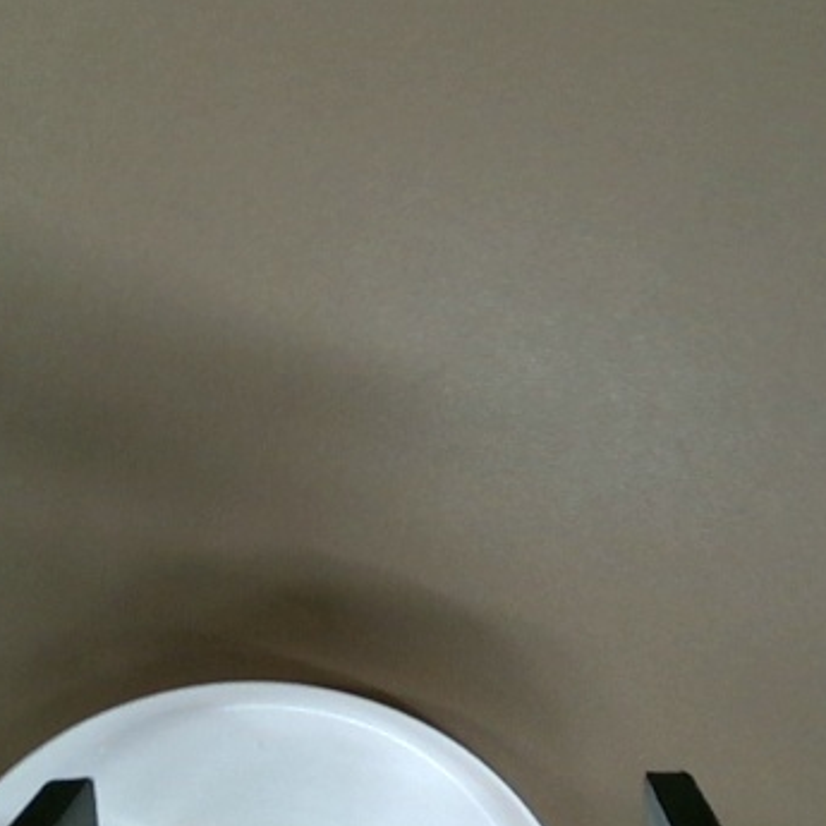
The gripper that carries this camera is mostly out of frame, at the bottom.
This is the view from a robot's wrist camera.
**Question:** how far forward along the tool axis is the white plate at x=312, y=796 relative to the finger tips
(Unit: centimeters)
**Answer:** 8.6

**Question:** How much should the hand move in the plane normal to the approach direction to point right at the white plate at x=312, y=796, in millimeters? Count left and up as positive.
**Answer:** (+21, -45)

